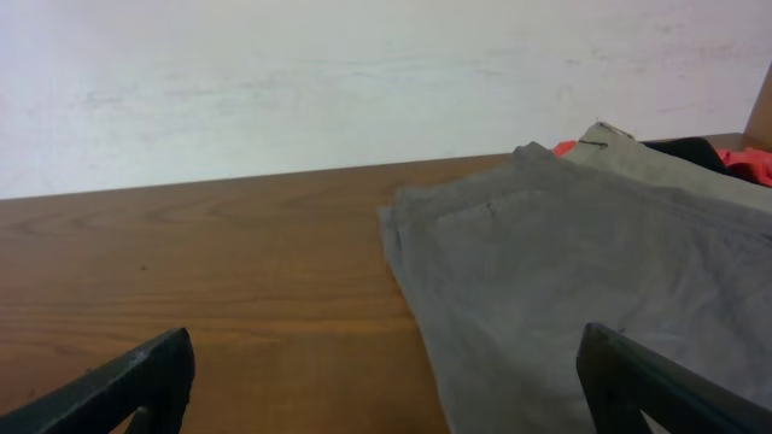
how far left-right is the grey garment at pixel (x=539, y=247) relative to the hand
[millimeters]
145 millimeters right

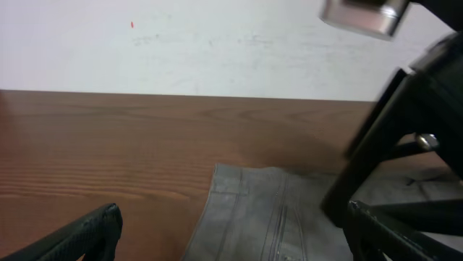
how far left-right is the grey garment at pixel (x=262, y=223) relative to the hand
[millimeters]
37 millimeters right

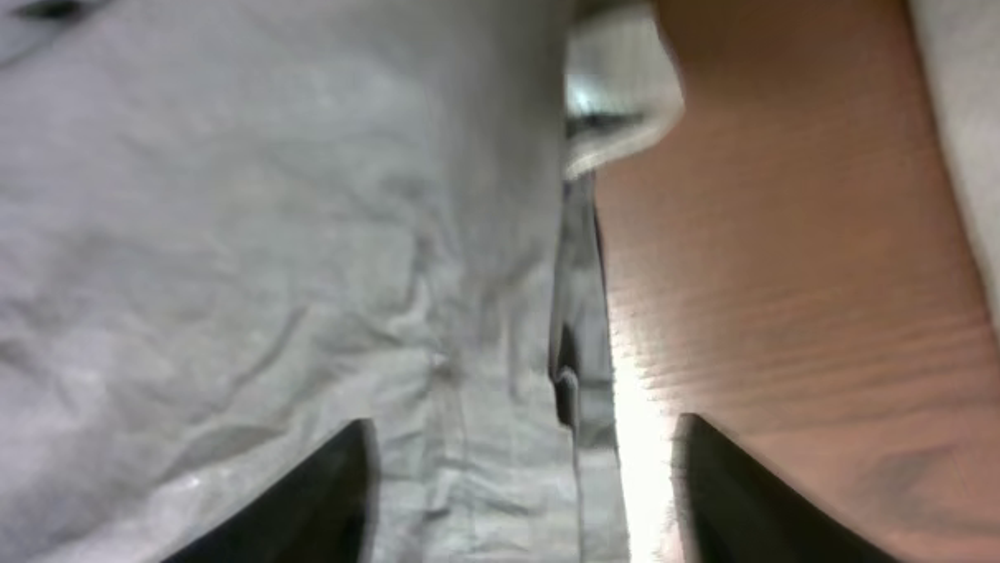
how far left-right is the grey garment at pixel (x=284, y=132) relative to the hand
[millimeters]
86 millimeters left

